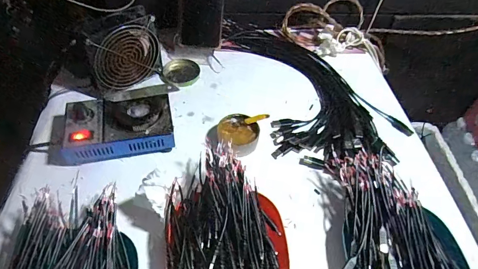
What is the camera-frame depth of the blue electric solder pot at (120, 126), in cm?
49.2
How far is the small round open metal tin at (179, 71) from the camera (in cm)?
62.0
